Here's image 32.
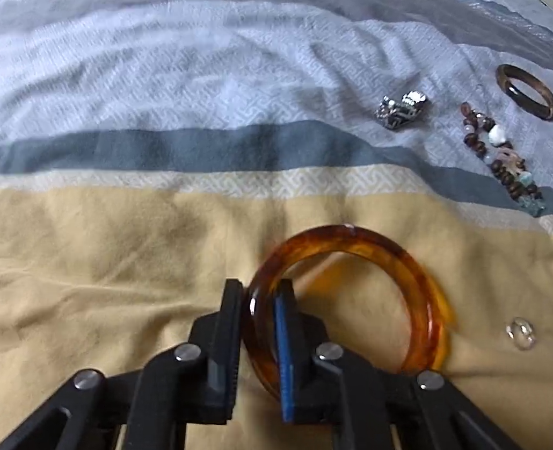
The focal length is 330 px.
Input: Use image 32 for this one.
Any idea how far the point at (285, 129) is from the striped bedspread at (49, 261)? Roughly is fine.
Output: I get 13 centimeters.
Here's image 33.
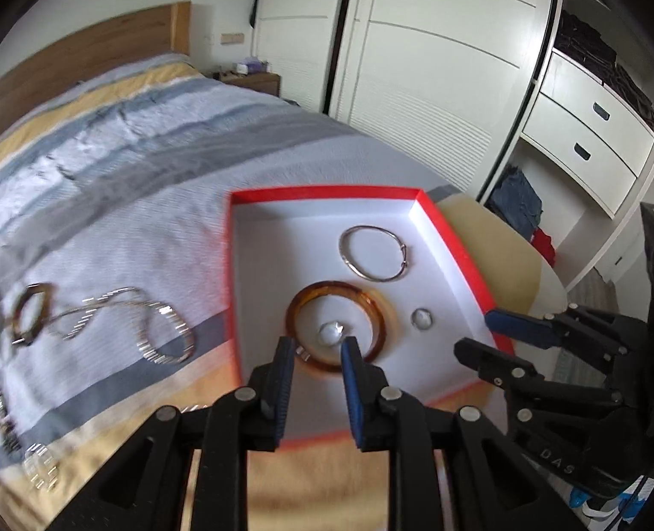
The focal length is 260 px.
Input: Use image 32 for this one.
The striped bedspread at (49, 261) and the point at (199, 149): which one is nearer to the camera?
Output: The striped bedspread at (49, 261), by the look of it.
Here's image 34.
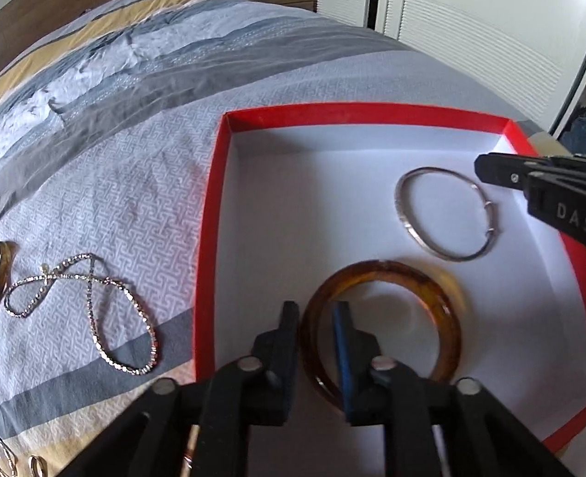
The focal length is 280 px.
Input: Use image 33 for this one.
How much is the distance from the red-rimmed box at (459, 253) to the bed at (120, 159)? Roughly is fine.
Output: Just about 51 centimeters.
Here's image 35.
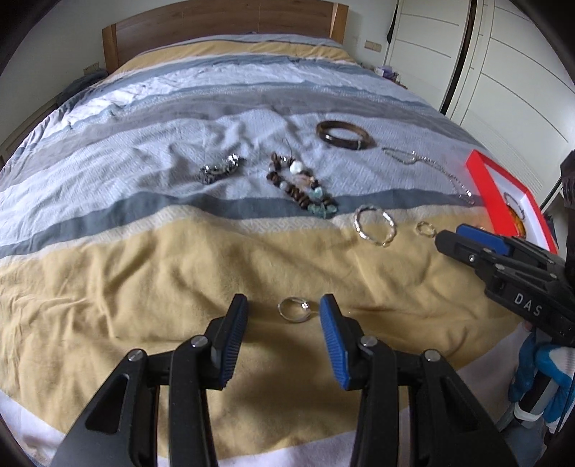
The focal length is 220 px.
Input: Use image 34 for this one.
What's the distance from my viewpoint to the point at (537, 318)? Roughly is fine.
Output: It's about 11 centimeters away.
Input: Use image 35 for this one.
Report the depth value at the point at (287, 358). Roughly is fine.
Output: Estimated at 11 centimeters.
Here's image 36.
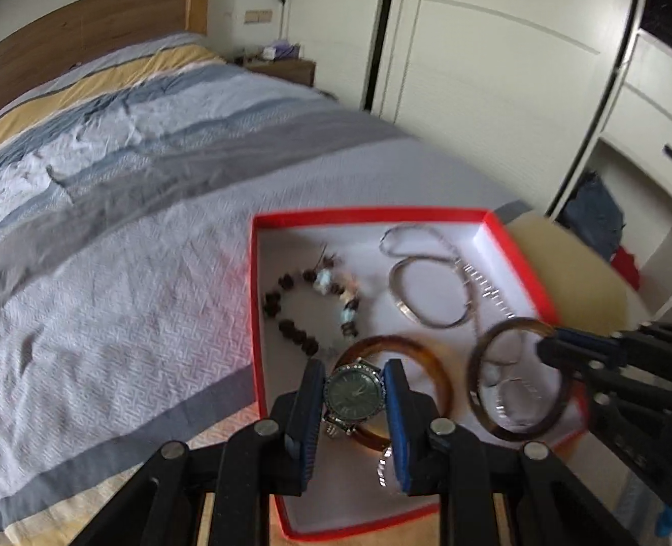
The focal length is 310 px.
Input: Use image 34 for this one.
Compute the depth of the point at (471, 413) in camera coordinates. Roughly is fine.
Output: 5 centimeters.
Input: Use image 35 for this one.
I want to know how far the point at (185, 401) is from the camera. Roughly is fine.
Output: That's 5 centimeters.
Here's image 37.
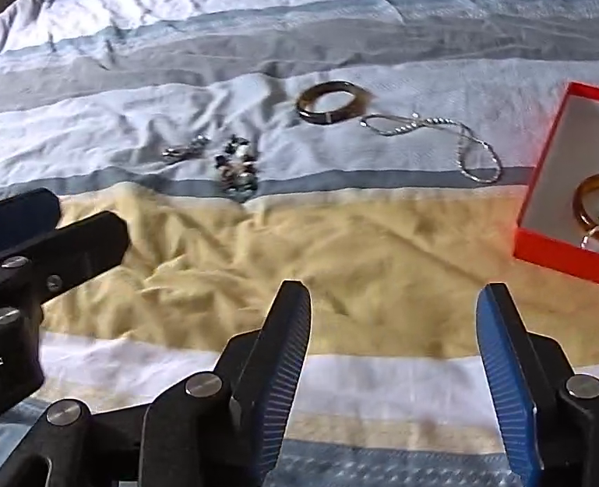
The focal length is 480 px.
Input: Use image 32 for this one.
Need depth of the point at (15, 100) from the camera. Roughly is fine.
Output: 17 centimeters.
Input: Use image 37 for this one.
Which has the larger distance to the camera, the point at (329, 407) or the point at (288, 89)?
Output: Farther: the point at (288, 89)
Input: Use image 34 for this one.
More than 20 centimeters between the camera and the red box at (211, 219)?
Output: no
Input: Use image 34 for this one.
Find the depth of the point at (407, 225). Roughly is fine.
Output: 15 centimeters from the camera.
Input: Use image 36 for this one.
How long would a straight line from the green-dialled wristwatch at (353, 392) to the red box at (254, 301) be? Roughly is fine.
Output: That's roughly 9 centimeters.
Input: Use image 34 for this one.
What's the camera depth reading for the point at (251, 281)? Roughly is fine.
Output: About 13 centimeters from the camera.
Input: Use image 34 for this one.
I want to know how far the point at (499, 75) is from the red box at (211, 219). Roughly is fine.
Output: Roughly 104 centimeters.
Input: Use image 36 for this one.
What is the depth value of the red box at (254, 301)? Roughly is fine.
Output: Looks like 18 centimeters.
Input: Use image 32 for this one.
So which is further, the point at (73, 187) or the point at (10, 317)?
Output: The point at (73, 187).
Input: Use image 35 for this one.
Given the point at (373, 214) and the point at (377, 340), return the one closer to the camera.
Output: Going with the point at (377, 340).
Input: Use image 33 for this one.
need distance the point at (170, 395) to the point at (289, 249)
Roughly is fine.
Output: It comes to 16 centimeters.
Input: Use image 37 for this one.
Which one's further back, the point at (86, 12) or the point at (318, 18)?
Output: My answer is the point at (86, 12).
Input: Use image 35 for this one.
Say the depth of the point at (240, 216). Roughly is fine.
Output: About 17 centimeters from the camera.
